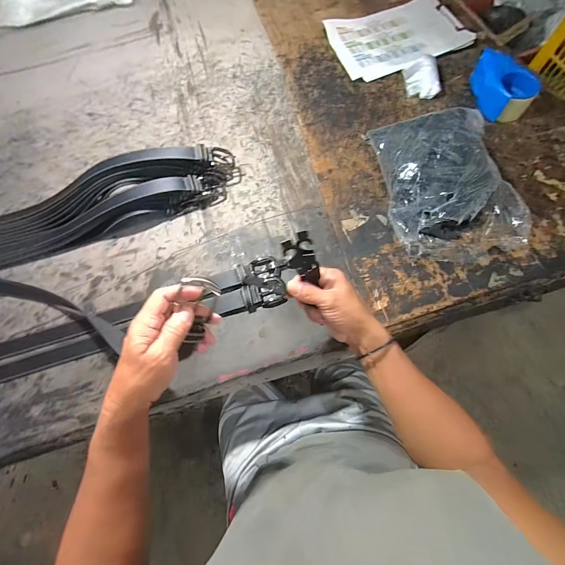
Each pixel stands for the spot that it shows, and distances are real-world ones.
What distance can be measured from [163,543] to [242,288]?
1021 mm

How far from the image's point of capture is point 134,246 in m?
0.58

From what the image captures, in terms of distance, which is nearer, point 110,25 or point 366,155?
point 366,155

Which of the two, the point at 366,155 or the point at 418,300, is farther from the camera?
the point at 366,155

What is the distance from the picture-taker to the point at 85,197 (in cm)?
55.5

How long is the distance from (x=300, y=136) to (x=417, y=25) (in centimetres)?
42.5

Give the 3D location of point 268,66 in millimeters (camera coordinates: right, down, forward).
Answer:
(-36, -546, 726)

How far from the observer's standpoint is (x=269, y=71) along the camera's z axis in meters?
0.72

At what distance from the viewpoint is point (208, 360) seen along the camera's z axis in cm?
48.8

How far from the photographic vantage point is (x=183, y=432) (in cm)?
109.1

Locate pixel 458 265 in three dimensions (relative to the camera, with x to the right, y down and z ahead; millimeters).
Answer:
(311, -30, 509)

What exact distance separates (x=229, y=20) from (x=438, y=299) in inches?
35.27

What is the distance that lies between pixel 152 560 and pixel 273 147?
4.291 feet

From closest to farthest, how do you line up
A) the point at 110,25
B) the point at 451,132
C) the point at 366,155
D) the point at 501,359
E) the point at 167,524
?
the point at 451,132 → the point at 366,155 → the point at 110,25 → the point at 167,524 → the point at 501,359

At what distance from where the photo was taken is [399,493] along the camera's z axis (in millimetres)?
272

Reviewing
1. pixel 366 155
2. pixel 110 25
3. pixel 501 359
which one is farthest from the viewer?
pixel 501 359

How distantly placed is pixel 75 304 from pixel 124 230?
0.17m

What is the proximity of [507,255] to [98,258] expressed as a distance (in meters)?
0.77

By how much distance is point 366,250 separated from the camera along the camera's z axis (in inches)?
21.39

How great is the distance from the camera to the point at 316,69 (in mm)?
711

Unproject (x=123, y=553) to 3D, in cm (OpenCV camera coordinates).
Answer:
(-15.2, 26.0, 27.6)

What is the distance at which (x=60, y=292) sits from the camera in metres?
0.55

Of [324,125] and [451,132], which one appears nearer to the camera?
[451,132]
